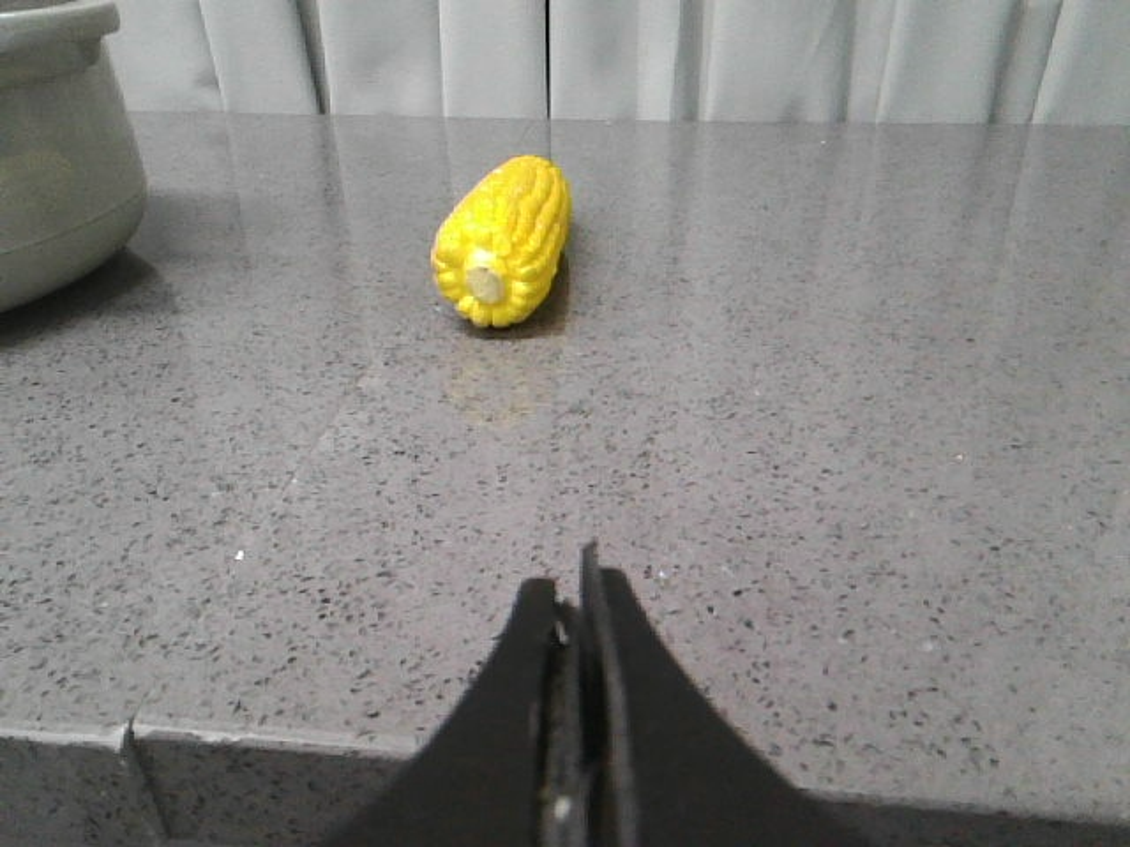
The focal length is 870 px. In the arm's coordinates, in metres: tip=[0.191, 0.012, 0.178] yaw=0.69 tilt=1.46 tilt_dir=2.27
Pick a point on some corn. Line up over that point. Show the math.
Corn: at (504, 240)
Where the gripper would land: below the image
Offset right in the image ≈ -0.027 m
Offset up in the image ≈ 0.247 m
Image right, in the arm's axes = (cos(yaw), sin(yaw)) = (cos(0.69), sin(0.69)) = (0.771, 0.637)
Image up, in the arm's axes = (-sin(yaw), cos(yaw)) = (-0.637, 0.771)
Move = offset right · image right + offset up · image up = -0.027 · (0.771, 0.637) + 0.247 · (-0.637, 0.771) = (-0.178, 0.173) m
New position = tip + move = (0.191, 0.012) + (-0.178, 0.173) = (0.013, 0.185) m
Length of the move = √((-0.178)² + 0.173²) = 0.248 m
Lined up to begin with (within 0.02 m)? 0.248 ≥ 0.02, so no
